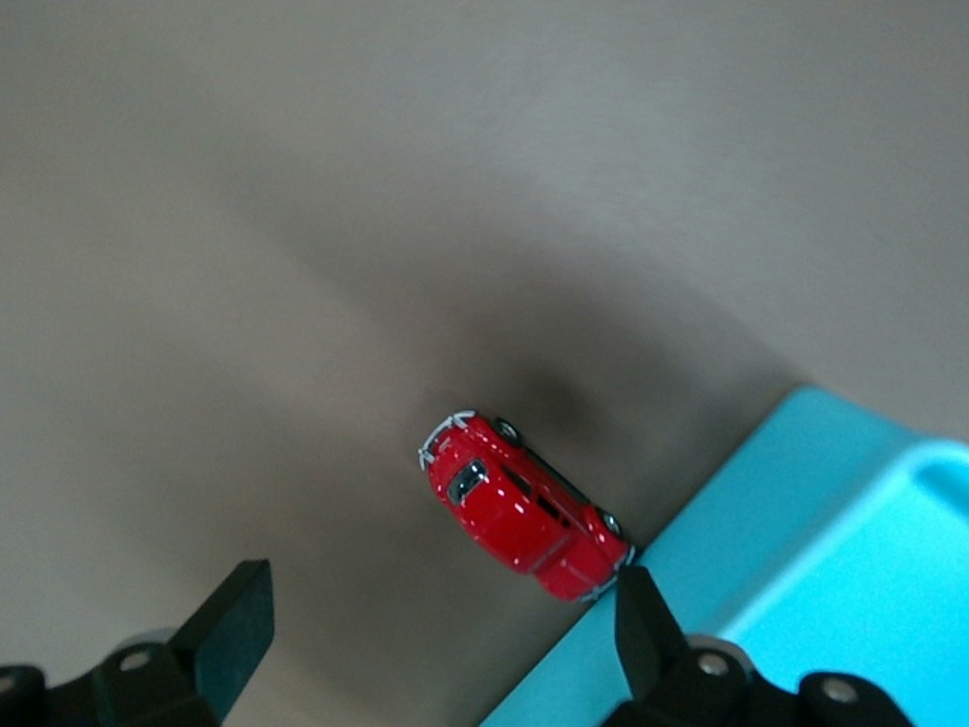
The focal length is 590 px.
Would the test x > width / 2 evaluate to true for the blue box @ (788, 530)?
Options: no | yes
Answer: yes
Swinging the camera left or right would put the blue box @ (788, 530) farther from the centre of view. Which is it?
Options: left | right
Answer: left
